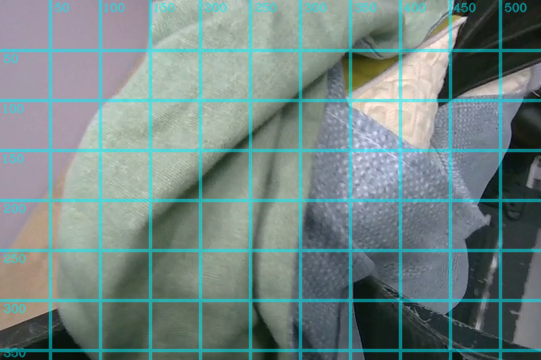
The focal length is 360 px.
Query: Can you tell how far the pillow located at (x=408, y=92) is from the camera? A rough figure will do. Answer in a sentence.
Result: The range from the camera to the pillow located at (x=408, y=92) is 17 centimetres.
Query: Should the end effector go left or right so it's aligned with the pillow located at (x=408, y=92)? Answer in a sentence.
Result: Relative to my fingers, the pillow located at (x=408, y=92) is on my right.
